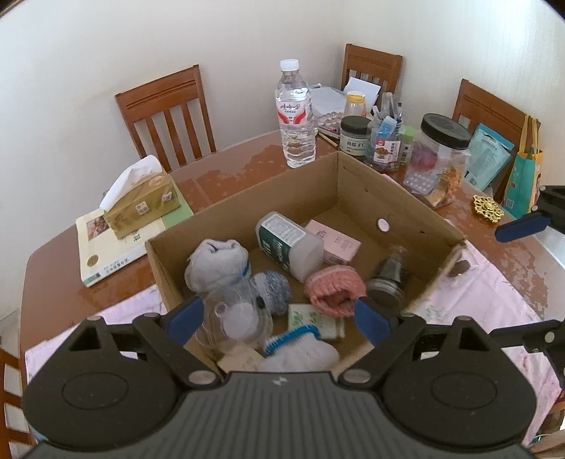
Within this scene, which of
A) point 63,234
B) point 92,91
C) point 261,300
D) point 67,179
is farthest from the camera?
point 67,179

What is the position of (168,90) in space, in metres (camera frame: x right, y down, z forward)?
(-0.477, -0.635, 0.933)

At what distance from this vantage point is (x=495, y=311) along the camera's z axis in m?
0.27

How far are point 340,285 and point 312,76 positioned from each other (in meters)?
1.40

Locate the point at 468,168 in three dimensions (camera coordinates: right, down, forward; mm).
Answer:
(699, -254, 764)

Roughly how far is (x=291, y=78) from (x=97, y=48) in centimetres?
93.9

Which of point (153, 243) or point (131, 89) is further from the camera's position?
point (131, 89)

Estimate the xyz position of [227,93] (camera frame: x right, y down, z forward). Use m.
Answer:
(-0.251, -0.699, 1.120)

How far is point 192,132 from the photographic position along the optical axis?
1.10 m

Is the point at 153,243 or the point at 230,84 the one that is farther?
the point at 230,84

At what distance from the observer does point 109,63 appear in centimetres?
73.2

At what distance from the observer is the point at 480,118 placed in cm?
73.6

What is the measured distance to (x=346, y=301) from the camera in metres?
0.27

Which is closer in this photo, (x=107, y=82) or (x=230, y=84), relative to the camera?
(x=107, y=82)

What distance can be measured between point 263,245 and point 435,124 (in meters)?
0.34

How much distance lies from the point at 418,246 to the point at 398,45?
1.20 meters

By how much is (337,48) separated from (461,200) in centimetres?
128.6

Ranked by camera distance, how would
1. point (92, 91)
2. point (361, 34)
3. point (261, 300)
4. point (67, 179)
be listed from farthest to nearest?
point (361, 34), point (67, 179), point (92, 91), point (261, 300)

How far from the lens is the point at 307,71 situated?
4.071 ft

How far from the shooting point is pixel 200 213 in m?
0.29

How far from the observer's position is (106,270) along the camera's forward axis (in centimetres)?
36.7

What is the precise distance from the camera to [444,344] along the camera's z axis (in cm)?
6.7

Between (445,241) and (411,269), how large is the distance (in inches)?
3.35
